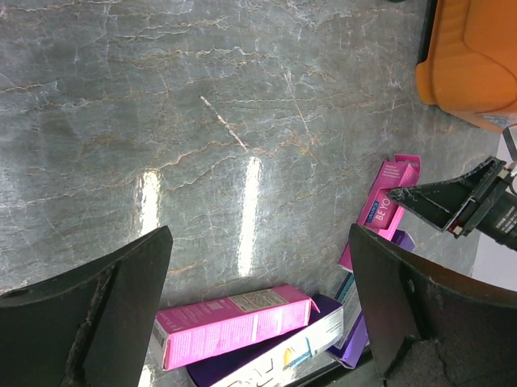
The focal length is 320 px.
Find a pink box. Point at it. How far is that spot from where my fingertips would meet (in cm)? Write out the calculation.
Where the fingertips would meet: at (259, 234), depth ≈ 14.9 cm
Pink box: at (195, 332), depth ≈ 25.6 cm
Forward = object depth - fingertip depth = 25.6 - 14.9 = 10.7 cm
Right of the fingertips ≈ -5.3 cm
Down from the fingertips ≈ 9.3 cm
Total distance = sqrt(forward^2 + right^2 + down^2) = sqrt(10.7^2 + (-5.3)^2 + 9.3^2) = 15.1 cm
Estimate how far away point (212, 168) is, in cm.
28.2
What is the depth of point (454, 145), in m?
0.578
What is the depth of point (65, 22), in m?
0.200
